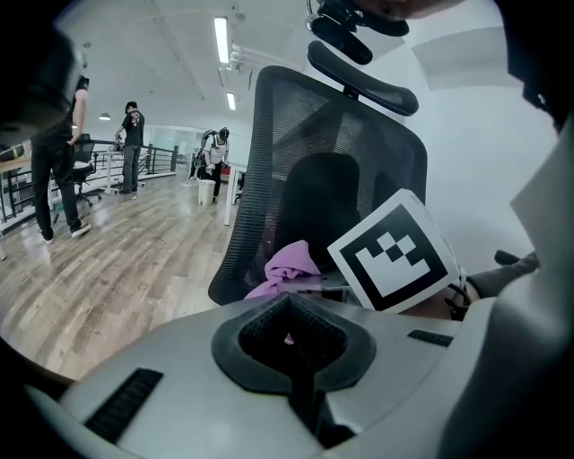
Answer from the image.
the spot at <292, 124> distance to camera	20 centimetres
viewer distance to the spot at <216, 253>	106 centimetres
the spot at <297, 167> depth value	20 centimetres
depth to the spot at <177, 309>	51 centimetres
